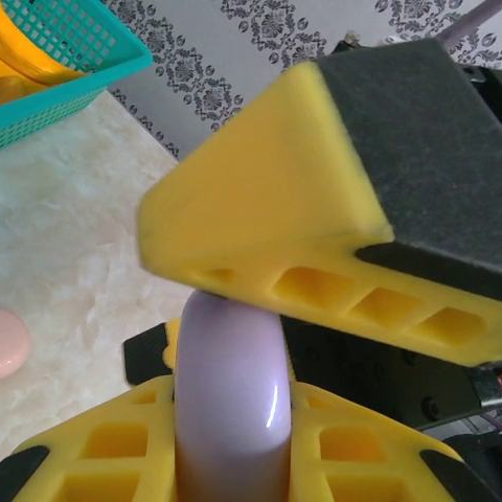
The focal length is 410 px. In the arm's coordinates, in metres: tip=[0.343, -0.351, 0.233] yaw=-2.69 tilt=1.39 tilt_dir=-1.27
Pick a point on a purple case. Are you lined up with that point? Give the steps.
Purple case: at (227, 356)
Going straight down, the gripper lands at: (233, 404)
Offset right in the picture: about -0.020 m
Offset up in the picture: about -0.009 m, after correcting for the viewing angle (in raw pixels, the point is above the landing spot)
Picture right, in the arm's axes = (cos(yaw), sin(yaw)) = (cos(-2.69), sin(-2.69)) = (-0.900, -0.436)
Picture up, in the arm's axes = (-sin(yaw), cos(yaw)) = (0.436, -0.900)
Move = offset right * picture right + offset up * picture up = -0.020 * (-0.900, -0.436) + (-0.009) * (0.436, -0.900) = (0.014, 0.017) m
Goal = tip + move = (0.343, -0.351) + (0.014, 0.017) = (0.357, -0.334) m
Distance to move = sqrt(0.014^2 + 0.017^2) = 0.022 m
Lined up (within 0.02 m)? 0.022 >= 0.02, so no
